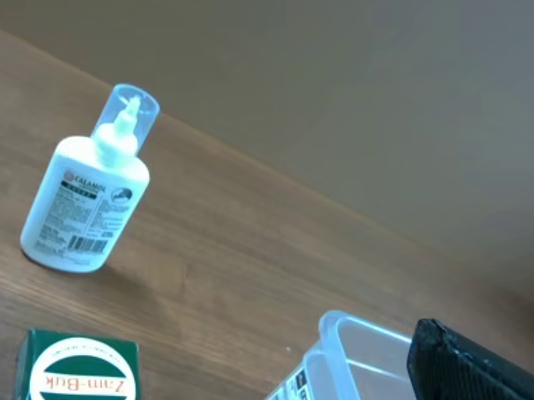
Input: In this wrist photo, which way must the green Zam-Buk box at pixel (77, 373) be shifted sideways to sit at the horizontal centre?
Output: right
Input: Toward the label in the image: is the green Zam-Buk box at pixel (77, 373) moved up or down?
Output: up
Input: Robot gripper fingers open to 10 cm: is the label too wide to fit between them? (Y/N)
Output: N
